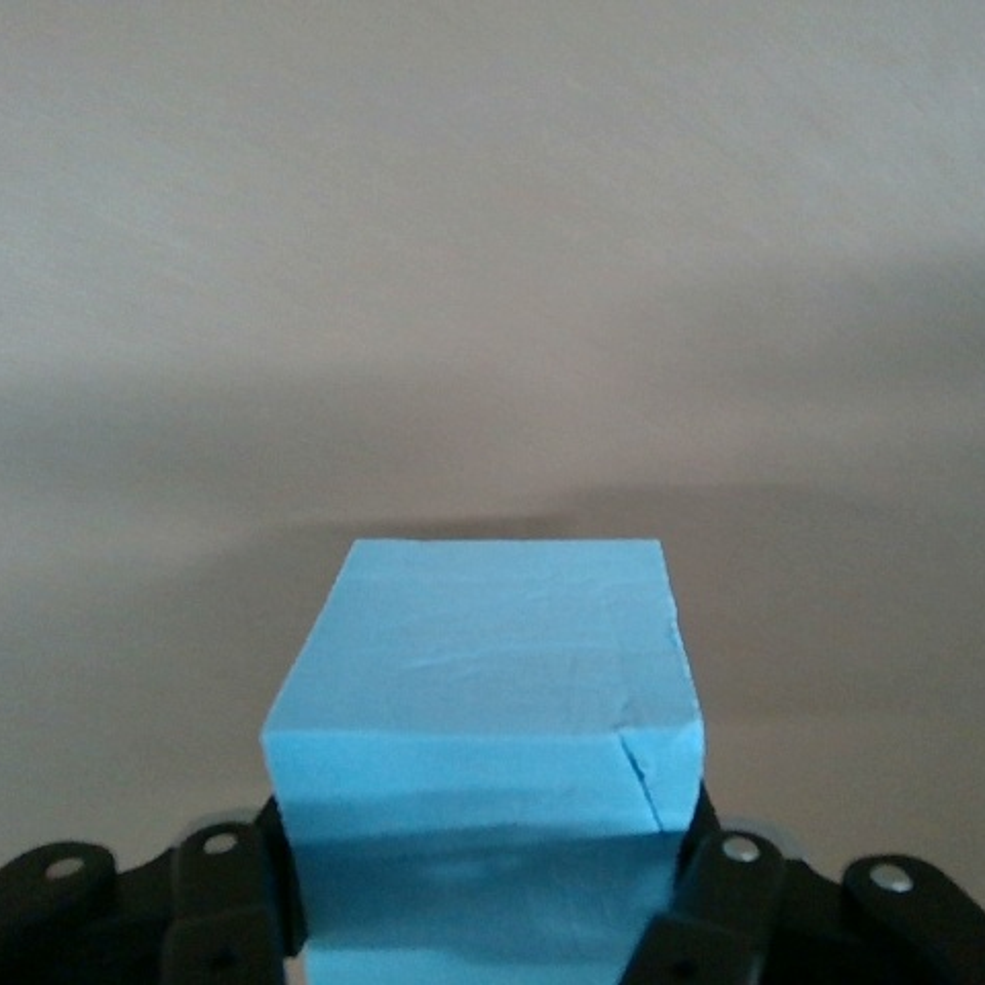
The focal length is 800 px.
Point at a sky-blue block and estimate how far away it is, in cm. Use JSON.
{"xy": [485, 739], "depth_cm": 11.6}
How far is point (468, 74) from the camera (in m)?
0.179
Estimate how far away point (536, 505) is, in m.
0.206
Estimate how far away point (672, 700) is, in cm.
12.2
